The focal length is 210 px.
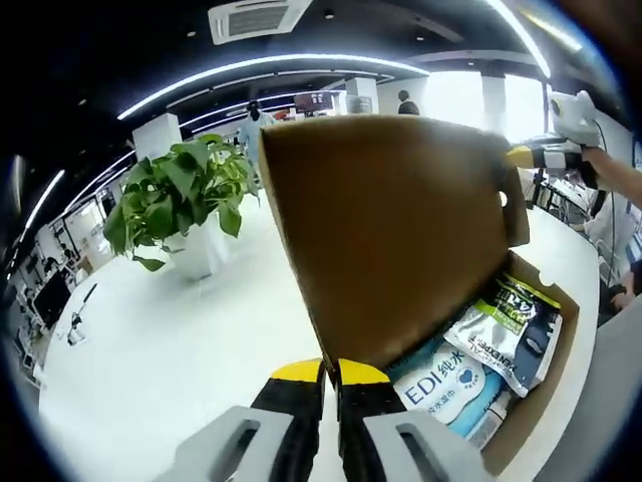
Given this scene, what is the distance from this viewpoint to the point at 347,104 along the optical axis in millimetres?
2768

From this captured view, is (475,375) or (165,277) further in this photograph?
(165,277)

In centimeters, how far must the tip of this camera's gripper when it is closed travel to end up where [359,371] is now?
3.6

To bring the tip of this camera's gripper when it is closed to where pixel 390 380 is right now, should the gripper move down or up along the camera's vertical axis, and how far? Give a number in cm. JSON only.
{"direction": "down", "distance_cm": 6.7}

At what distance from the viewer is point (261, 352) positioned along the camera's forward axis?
0.261 m

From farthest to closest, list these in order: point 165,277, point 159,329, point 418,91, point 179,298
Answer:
point 418,91 → point 165,277 → point 179,298 → point 159,329

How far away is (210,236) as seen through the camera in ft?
1.263

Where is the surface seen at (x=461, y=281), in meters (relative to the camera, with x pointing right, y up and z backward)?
(0.137, -0.020, -0.191)

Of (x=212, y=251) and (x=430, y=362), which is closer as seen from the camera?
(x=430, y=362)

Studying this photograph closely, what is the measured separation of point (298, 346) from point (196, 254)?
11.61 inches

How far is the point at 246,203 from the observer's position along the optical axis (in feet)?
2.553

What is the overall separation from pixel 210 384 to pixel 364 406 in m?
0.265

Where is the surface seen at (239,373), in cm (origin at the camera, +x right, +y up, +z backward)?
(-12.3, -14.8, -23.6)

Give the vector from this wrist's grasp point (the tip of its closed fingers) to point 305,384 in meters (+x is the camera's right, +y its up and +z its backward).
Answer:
(-0.008, 0.000, 0.048)

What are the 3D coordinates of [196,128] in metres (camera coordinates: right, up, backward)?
(-3.995, 3.966, -4.351)

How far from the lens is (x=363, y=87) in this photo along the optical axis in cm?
416.3

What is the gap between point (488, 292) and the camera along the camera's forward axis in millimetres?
217

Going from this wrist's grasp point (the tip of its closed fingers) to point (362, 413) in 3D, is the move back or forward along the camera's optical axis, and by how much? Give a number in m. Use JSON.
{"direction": "back", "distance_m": 0.068}

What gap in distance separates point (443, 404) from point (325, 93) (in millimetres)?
3544

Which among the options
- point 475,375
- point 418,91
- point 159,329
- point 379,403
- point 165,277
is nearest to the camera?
point 379,403

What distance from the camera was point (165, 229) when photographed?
0.267 meters

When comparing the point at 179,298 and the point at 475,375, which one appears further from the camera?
the point at 179,298

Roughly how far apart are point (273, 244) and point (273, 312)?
0.700 ft

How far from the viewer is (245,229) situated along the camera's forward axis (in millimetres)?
578

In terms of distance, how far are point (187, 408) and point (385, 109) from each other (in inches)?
253.38

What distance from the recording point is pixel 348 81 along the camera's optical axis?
4.254 metres

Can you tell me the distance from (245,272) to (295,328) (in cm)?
19.0
